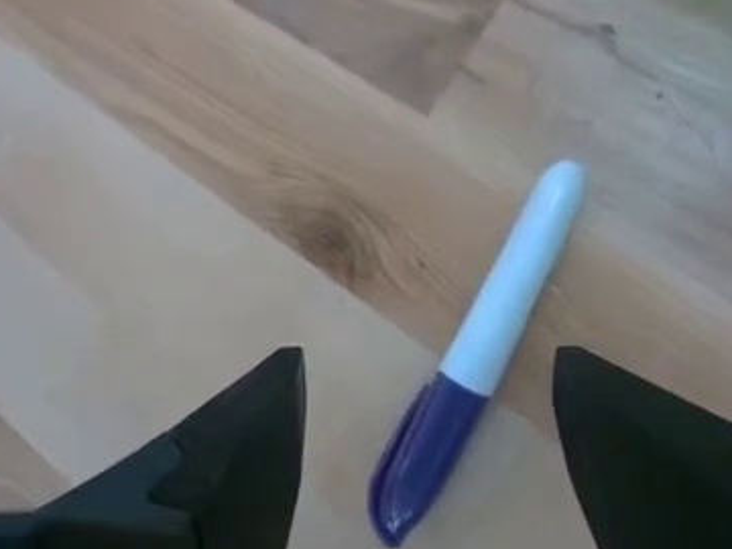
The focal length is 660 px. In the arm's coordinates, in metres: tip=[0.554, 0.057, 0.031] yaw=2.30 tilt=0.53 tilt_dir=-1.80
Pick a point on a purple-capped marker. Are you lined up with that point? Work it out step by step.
Purple-capped marker: at (419, 456)
Going straight down, the gripper lands at: (463, 353)
Offset right in the picture ≈ -0.010 m
Offset up in the picture ≈ -0.022 m
Picture right, in the arm's axes = (cos(yaw), sin(yaw)) = (cos(2.30), sin(2.30)) = (-0.666, 0.746)
Picture up, in the arm's axes = (-sin(yaw), cos(yaw)) = (-0.746, -0.666)
Move = offset right × picture right + offset up × picture up = -0.010 × (-0.666, 0.746) + (-0.022) × (-0.746, -0.666) = (0.023, 0.007) m
Goal = tip + move = (0.554, 0.057) + (0.023, 0.007) = (0.577, 0.064) m
Length of the move = √(0.023² + 0.007²) = 0.024 m
Lined up (within 0.02 m)? 0.024 ≥ 0.02, so no
